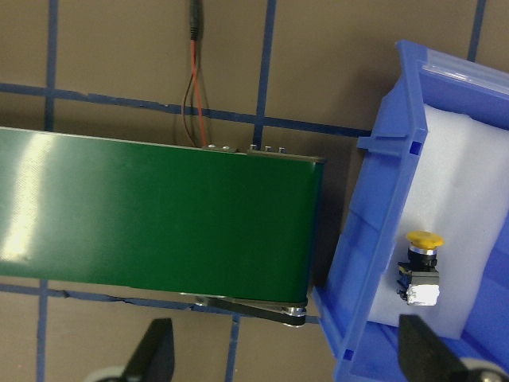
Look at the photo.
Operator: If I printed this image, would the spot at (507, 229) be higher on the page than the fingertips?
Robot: yes
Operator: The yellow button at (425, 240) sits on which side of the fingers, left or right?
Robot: right
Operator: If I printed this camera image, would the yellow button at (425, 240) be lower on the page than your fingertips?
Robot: no
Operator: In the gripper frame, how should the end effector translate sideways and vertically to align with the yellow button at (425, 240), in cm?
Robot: right by 17.0 cm, down by 2.3 cm
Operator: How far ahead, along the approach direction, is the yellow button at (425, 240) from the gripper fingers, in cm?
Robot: 23.9 cm
